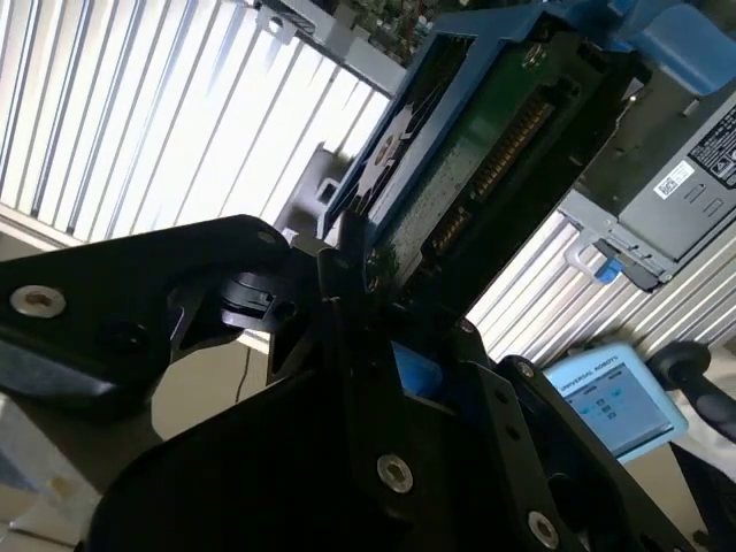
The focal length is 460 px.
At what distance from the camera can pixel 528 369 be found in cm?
11.9

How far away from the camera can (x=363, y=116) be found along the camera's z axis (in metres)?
0.460

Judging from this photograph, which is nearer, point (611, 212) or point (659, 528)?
point (659, 528)

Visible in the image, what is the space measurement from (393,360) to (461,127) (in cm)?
6.6

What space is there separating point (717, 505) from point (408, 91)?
972 mm

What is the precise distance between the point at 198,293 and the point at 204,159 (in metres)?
0.435

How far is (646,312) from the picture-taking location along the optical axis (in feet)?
1.820

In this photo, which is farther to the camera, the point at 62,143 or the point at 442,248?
the point at 62,143

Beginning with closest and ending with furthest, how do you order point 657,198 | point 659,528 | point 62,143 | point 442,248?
point 659,528
point 442,248
point 657,198
point 62,143

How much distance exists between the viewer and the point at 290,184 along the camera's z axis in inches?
19.53

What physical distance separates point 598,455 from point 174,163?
497mm

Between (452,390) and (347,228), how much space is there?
67mm

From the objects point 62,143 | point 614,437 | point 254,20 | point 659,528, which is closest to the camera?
point 659,528

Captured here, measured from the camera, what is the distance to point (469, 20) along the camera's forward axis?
0.148m

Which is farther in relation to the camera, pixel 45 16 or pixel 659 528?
pixel 45 16

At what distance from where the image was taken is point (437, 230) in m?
0.111

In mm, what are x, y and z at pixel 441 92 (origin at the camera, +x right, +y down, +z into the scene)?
(24, -59, 148)

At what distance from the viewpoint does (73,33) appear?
1.412ft

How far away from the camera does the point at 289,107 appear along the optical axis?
0.458 m

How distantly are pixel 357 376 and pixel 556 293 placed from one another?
20.30 inches

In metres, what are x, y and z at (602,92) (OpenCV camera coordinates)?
(0.049, -0.038, 0.094)

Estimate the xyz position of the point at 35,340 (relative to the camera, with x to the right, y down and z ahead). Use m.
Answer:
(-0.046, 0.009, 0.062)

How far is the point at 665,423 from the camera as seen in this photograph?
61.8cm
